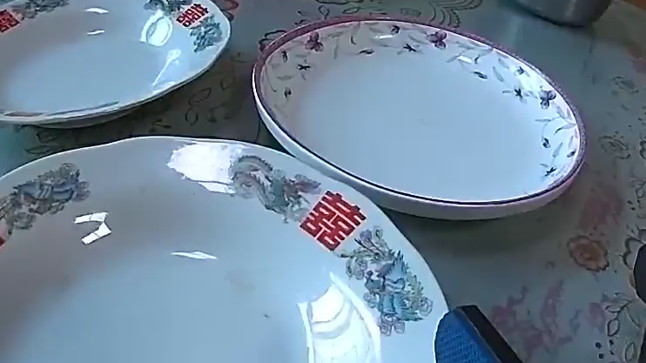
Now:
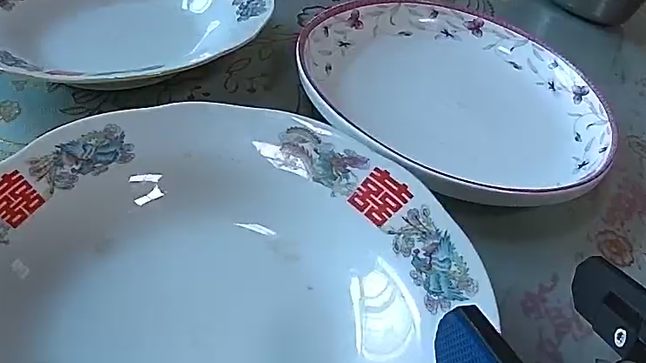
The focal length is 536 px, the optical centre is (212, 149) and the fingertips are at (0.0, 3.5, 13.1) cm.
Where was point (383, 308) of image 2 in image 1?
[337, 333]
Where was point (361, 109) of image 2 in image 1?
[319, 132]
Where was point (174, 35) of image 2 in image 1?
[134, 69]
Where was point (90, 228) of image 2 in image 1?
[49, 265]
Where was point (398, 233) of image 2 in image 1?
[351, 256]
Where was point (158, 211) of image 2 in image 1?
[113, 246]
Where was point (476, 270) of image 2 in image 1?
[431, 289]
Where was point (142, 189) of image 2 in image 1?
[88, 228]
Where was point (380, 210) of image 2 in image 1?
[333, 233]
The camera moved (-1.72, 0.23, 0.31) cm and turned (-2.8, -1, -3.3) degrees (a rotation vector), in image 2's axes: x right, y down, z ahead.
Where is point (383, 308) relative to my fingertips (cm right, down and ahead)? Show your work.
In image 1: (337, 333)
Lens distortion: too large to triangulate
Depth ≈ 18.2 cm
Right of the camera ≈ 6.2 cm
Down from the camera ≈ 5.8 cm
From the fingertips = (right, down, depth) - fingertips = (6.2, 5.8, 18.2) - (0.0, 3.5, 13.1) = (6.2, 2.3, 5.1) cm
Between the fingers? no
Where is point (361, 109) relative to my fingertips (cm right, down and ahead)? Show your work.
In image 1: (319, 132)
Lens distortion: too large to triangulate
Depth ≈ 30.1 cm
Right of the camera ≈ 8.6 cm
Down from the camera ≈ -2.3 cm
From the fingertips = (right, down, depth) - fingertips = (8.6, -2.3, 30.1) - (0.0, 3.5, 13.1) = (8.6, -5.8, 17.0) cm
Between the fingers? no
